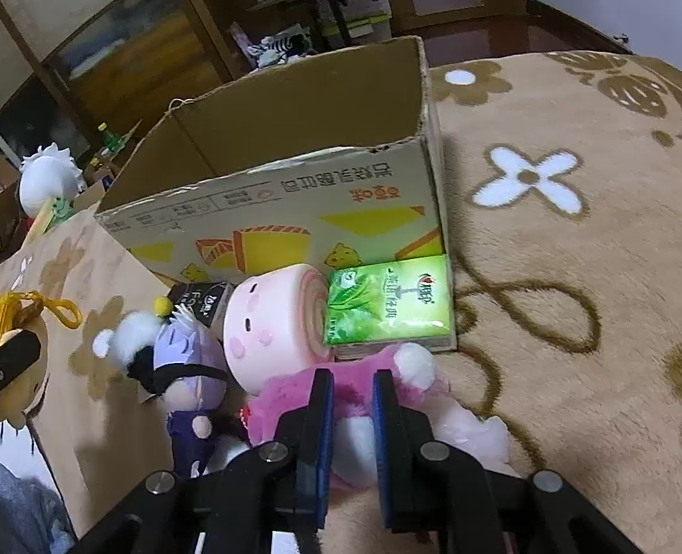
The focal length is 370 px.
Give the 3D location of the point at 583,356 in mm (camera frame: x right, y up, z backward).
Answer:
(137, -44, -173)

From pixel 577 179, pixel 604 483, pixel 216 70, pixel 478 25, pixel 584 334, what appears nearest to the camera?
pixel 604 483

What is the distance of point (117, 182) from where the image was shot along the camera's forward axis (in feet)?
0.843

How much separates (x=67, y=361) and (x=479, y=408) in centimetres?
41.3

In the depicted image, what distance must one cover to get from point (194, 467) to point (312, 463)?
0.529 ft

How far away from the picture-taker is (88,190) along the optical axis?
0.928 metres

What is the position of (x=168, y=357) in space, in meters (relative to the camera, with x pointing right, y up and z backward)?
(-0.107, -0.050, -0.208)

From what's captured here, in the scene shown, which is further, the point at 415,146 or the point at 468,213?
the point at 468,213

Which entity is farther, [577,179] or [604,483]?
[577,179]

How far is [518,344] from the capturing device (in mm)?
192

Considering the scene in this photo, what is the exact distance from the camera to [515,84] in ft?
1.076

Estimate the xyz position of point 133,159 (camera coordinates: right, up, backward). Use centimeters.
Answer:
(-18.0, 10.3, -27.2)

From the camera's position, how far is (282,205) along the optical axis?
197mm

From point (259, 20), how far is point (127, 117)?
69.0 centimetres

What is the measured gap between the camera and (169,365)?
0.206 m

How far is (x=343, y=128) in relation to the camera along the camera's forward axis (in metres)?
0.304

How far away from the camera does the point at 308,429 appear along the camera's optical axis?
0.279 feet

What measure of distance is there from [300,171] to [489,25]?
2019 millimetres

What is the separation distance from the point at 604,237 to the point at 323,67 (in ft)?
0.795

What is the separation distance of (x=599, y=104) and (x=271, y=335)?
368 millimetres

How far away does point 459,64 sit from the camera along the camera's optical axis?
1.237 ft

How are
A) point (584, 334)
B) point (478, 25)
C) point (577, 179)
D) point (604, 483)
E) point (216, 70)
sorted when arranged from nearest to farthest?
point (604, 483)
point (584, 334)
point (577, 179)
point (216, 70)
point (478, 25)

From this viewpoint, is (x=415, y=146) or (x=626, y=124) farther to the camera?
(x=626, y=124)
